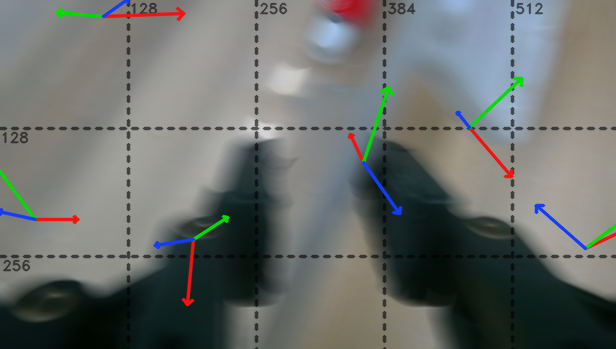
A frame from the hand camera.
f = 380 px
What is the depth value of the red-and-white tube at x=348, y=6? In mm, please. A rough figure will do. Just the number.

192

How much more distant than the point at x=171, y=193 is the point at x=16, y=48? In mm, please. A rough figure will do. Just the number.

54

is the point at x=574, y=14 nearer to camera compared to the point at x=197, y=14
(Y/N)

Y

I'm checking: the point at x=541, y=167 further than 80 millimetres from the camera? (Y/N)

Y

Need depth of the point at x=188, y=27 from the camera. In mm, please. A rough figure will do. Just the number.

230

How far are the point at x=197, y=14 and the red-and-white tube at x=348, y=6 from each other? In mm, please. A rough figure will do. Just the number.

99

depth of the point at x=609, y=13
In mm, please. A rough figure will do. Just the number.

200

